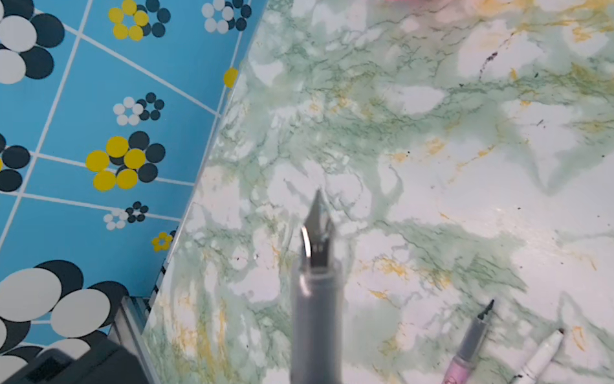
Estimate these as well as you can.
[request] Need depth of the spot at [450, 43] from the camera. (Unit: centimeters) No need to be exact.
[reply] Looks like 33 centimeters.
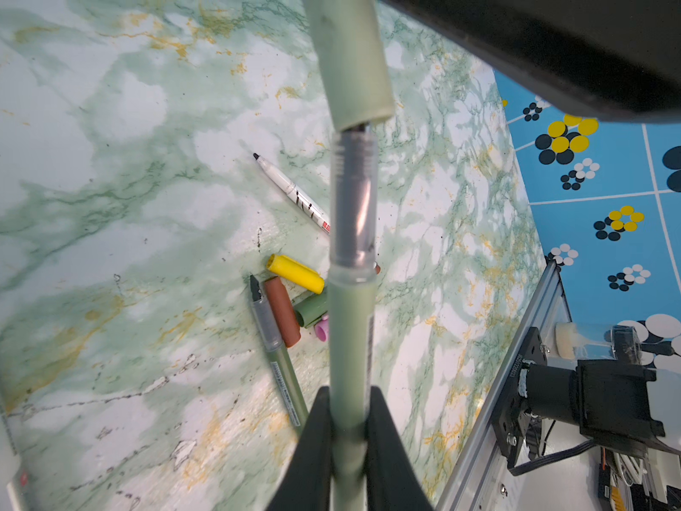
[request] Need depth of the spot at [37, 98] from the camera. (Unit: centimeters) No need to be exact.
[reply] Looks like 13 centimeters.
